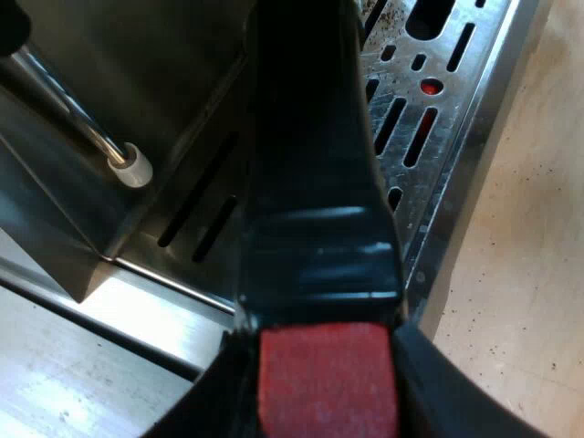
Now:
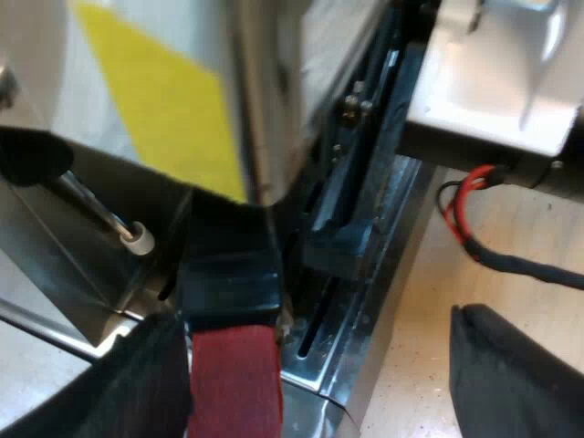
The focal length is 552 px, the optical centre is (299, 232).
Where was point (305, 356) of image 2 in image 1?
hidden
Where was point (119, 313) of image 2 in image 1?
[109, 261]
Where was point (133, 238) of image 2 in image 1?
[124, 164]
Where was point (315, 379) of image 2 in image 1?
hidden
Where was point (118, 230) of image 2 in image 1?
[104, 151]
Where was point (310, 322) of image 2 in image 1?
hidden
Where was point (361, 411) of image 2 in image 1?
hidden
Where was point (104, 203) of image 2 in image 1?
[84, 112]
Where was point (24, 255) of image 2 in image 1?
out of view
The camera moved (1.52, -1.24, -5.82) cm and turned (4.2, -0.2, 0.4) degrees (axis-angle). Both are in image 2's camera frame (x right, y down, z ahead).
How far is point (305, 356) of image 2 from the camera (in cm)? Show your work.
Match in image 1: hidden, so can't triangulate
Depth ≈ 27.0 cm
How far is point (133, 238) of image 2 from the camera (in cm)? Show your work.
Match in image 1: (124, 164)
Lens distortion: small
Without the rotation = (124, 164) rotated by (-4.2, 0.2, -0.4) degrees = (127, 206)
Shift in y = 206 - 238 = -32 px
Pixels from centre = 206 - 232 = -26 px
Depth = (focal length * move down - pixels from centre * move ahead) / shift = (552 * (-1.24) - (-26) * (-5.82)) / (-32) = (-684.48 - 151.32) / (-32) = -835.8 / (-32) = 26.1 cm
